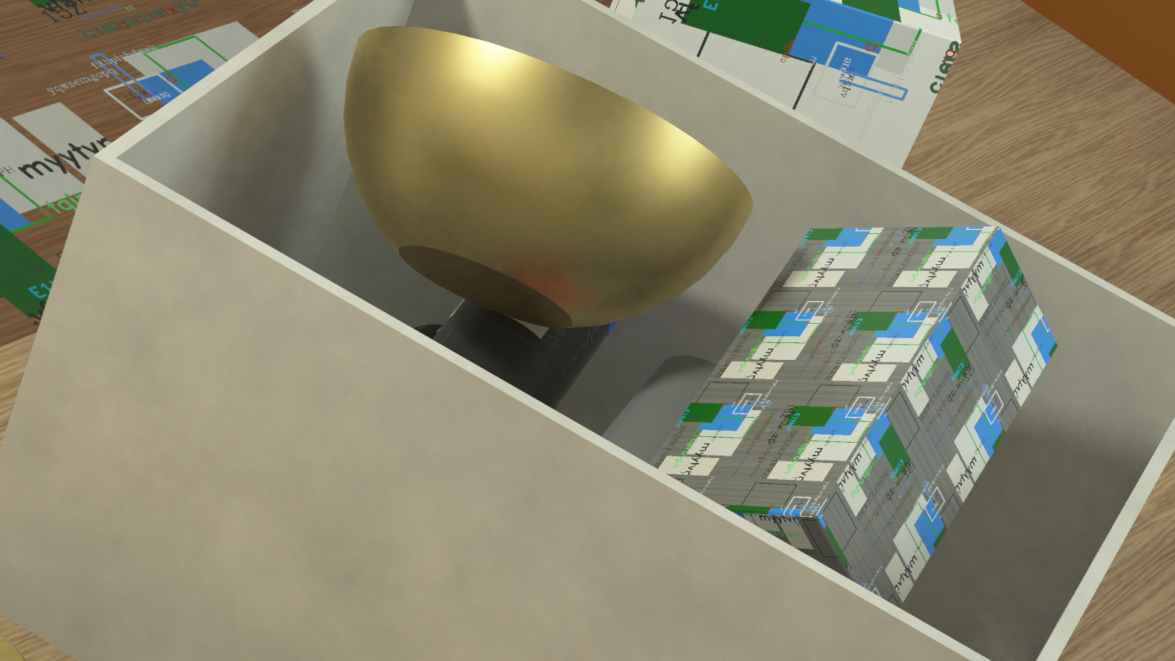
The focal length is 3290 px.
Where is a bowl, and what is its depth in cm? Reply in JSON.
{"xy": [530, 181], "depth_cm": 128.9}
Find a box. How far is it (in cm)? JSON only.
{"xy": [867, 396], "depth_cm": 127.1}
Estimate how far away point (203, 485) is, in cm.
127.4
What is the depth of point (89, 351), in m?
1.269
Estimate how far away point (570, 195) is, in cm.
129.0
